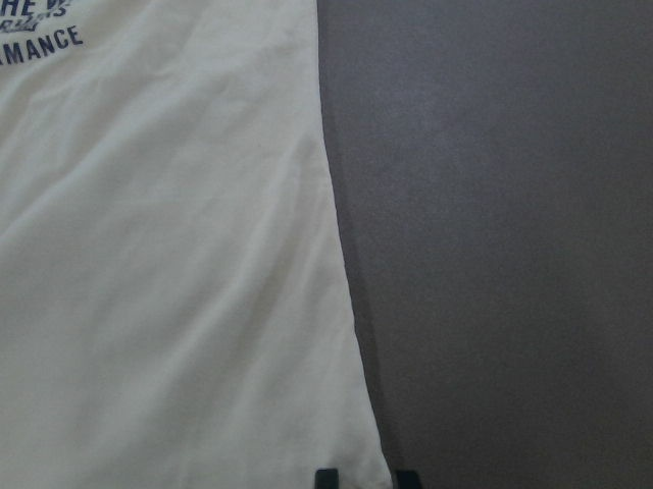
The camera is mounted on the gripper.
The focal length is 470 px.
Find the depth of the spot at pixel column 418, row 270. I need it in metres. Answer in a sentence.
The estimated depth of the spot at pixel column 418, row 270 from the camera is 0.19 metres.
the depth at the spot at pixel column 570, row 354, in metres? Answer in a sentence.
The distance between the lens and the spot at pixel column 570, row 354 is 0.17 metres.
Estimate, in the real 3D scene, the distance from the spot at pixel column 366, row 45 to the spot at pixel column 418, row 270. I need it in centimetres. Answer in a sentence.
The spot at pixel column 418, row 270 lies at a distance from the spot at pixel column 366, row 45 of about 12 centimetres.
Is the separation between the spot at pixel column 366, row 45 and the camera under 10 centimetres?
No
